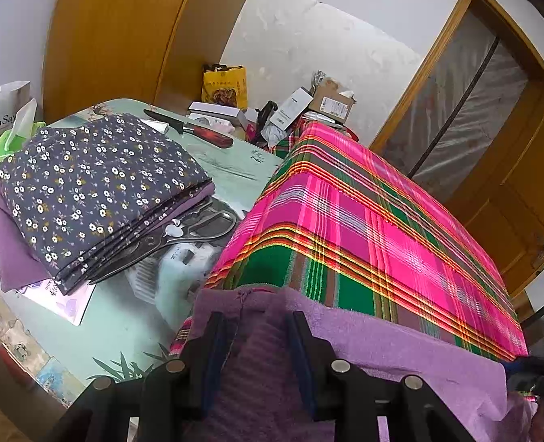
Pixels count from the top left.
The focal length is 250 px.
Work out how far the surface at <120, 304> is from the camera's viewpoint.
roughly 8.0 in
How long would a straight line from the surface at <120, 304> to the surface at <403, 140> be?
roughly 68.7 in
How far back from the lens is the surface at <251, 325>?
roughly 4.4 in
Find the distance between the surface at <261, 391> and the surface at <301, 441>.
roughly 1.3 in
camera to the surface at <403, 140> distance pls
roughly 57.0 in
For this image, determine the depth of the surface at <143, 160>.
roughly 10.7 in
